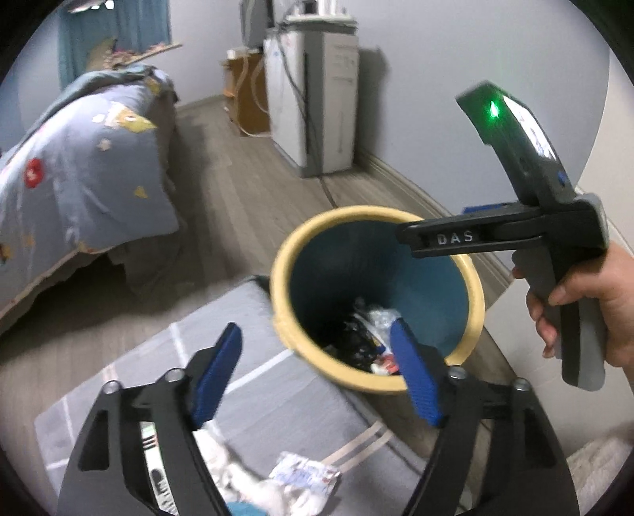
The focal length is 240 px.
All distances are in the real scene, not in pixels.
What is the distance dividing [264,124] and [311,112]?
672 millimetres

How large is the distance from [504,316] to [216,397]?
57.5 centimetres

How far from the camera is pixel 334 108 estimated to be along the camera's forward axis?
738 mm

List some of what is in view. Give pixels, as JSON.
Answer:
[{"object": "crumpled white wrapper", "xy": [305, 474]}]

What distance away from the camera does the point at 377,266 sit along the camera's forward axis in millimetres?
417

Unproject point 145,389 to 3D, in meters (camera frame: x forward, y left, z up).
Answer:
(0.063, 0.063, -0.046)

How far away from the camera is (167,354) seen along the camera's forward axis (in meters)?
0.236

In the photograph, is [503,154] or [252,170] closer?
[503,154]

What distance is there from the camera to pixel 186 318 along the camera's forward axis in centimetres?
26.7

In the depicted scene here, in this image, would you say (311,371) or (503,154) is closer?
(503,154)

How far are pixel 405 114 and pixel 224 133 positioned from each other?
118.0 centimetres

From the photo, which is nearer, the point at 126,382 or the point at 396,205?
the point at 126,382

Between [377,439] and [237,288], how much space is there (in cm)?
23.8

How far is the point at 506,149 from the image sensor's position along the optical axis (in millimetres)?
93

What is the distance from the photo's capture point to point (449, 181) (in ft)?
2.002

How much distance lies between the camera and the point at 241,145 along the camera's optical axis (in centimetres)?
117.1

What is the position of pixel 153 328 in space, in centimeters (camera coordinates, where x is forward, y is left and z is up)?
(49.2, 41.0, -16.6)

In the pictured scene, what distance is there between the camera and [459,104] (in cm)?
11.0
